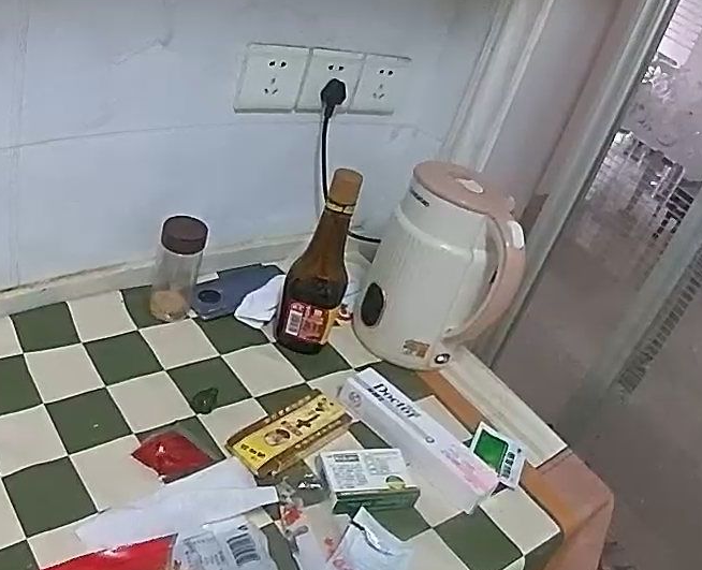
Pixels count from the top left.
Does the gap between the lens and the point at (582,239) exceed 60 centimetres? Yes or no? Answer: Yes
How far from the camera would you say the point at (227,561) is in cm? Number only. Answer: 54.2
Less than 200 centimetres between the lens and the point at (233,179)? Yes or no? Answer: Yes
